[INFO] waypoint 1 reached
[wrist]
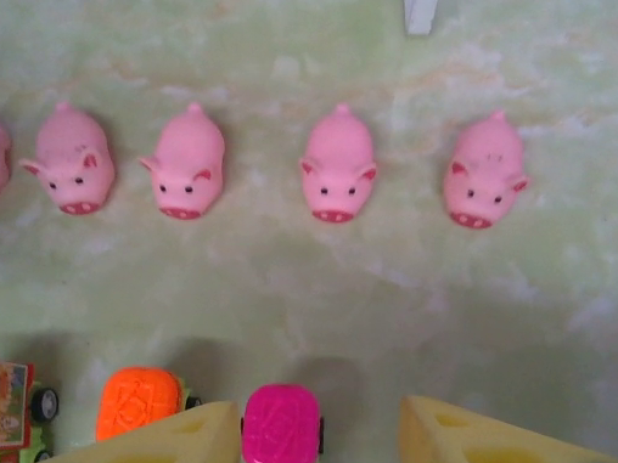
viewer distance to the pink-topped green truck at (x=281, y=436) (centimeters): 15.2
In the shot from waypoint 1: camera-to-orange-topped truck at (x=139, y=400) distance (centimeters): 15.5
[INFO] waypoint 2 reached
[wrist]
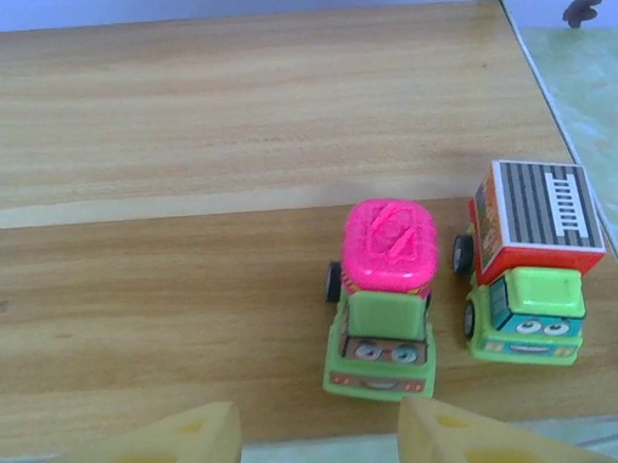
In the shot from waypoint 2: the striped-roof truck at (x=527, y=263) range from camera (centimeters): 12.5
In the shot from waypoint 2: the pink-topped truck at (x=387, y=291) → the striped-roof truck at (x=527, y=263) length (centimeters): 3.8
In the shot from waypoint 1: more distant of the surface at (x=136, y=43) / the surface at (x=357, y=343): surface at (x=136, y=43)
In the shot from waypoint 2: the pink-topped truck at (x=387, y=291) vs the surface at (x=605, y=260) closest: pink-topped truck at (x=387, y=291)
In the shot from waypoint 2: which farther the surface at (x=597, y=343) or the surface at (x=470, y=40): surface at (x=470, y=40)
